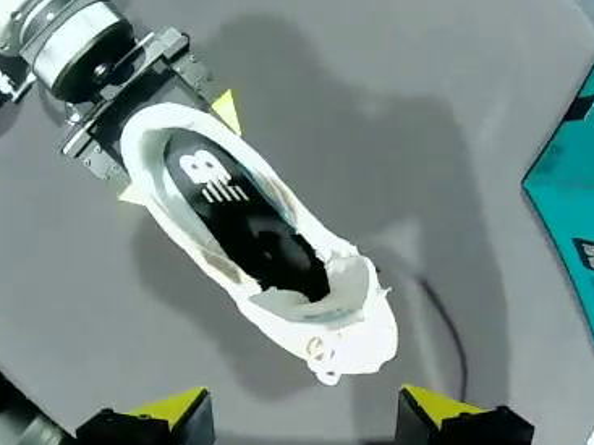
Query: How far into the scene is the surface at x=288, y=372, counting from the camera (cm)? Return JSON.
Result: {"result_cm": 33.1}
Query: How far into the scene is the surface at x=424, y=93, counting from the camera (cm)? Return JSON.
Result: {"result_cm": 32.0}
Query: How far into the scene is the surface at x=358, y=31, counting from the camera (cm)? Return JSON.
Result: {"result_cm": 30.7}
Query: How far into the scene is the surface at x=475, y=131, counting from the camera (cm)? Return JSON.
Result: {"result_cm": 33.0}
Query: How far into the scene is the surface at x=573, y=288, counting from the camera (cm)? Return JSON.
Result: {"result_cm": 36.9}
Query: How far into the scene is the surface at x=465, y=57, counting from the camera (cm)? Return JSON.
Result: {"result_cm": 32.1}
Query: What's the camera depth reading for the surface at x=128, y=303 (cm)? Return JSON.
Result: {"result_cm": 30.6}
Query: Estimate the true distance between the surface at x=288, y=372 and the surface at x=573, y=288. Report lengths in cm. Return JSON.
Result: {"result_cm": 41.4}
